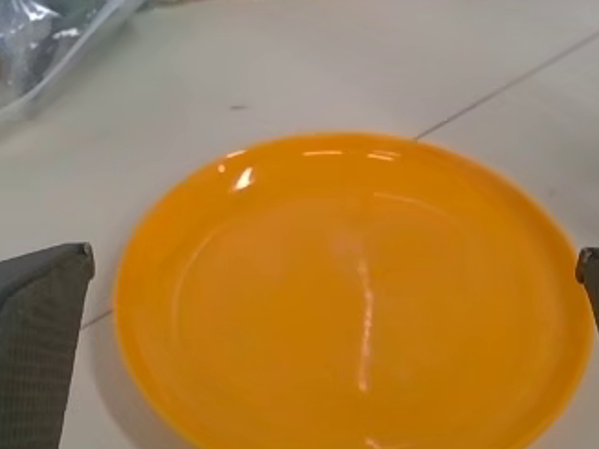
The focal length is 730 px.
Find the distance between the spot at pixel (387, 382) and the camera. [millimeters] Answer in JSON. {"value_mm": 288}
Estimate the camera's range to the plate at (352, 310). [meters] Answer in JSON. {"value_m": 0.32}
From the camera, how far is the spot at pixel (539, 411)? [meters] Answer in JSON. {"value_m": 0.27}
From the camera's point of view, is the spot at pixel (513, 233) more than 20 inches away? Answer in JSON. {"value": false}
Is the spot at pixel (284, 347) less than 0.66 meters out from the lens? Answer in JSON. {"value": true}
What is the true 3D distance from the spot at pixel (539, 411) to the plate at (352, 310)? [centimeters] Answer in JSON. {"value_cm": 9}
